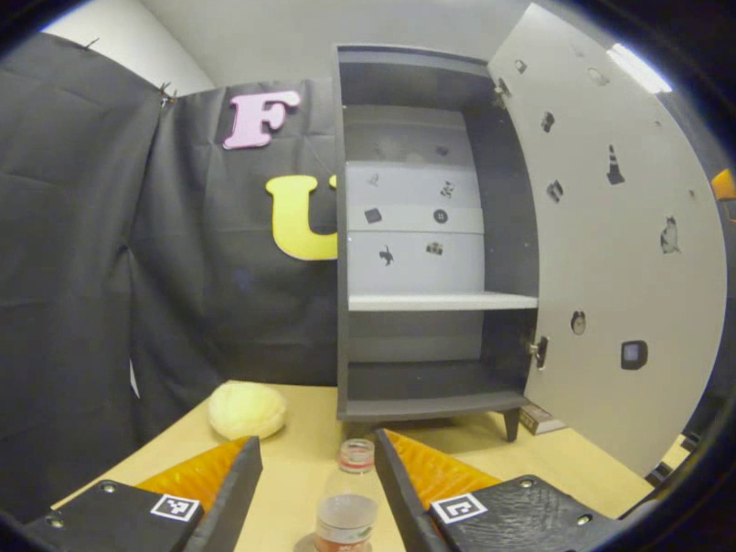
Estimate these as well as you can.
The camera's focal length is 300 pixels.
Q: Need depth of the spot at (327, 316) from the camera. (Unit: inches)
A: 31.7 inches
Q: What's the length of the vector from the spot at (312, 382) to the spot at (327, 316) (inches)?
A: 9.2 inches
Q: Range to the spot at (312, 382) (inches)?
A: 31.6 inches
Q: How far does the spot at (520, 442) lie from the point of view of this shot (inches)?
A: 17.9 inches
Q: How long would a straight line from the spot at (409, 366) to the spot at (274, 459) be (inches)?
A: 14.8 inches
